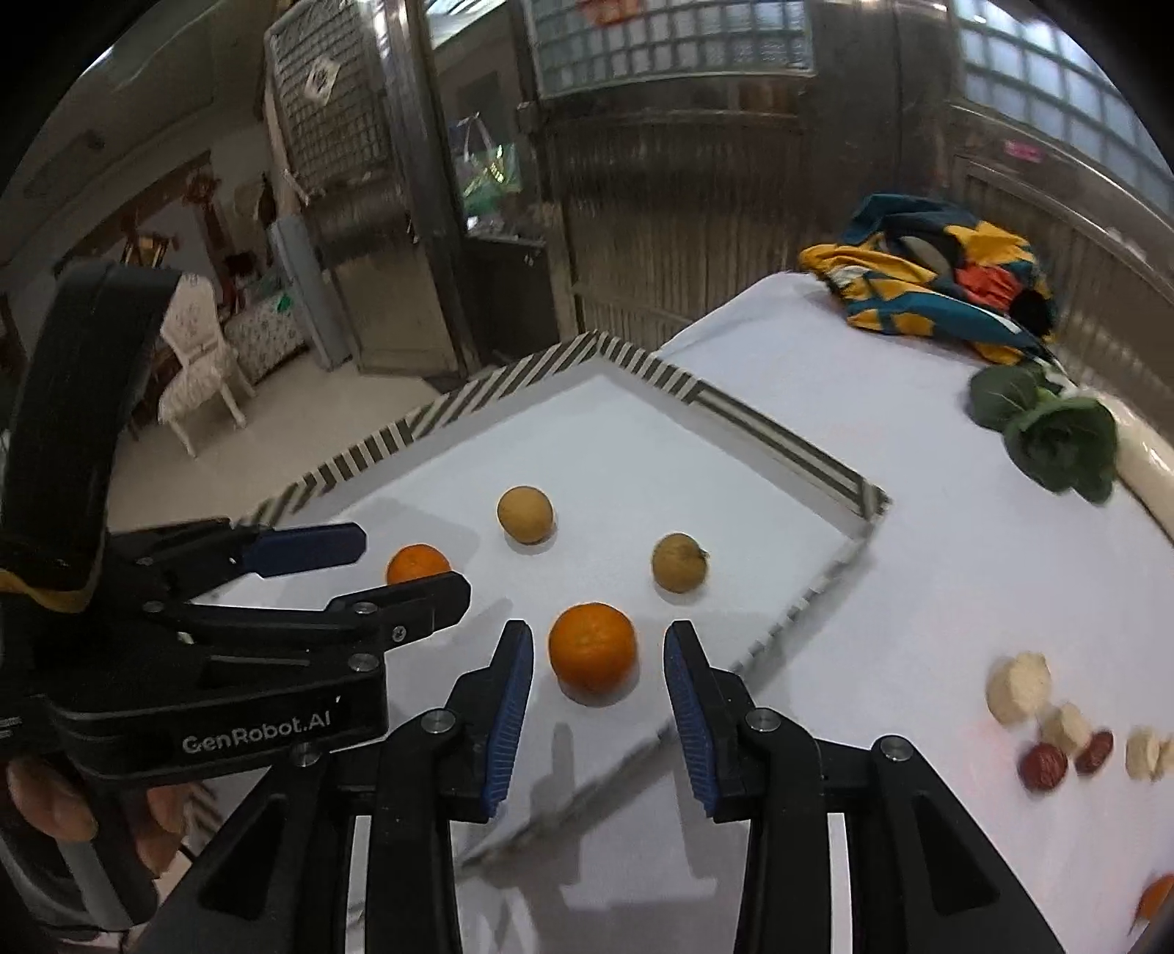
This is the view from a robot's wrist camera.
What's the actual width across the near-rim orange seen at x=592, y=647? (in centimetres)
~3.3 centimetres
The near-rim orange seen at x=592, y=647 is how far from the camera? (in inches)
~6.1 inches
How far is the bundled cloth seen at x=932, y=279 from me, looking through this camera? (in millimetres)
~300 millimetres
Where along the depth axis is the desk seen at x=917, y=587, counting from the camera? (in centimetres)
~18.0 centimetres
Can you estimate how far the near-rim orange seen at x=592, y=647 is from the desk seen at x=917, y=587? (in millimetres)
~163 millimetres
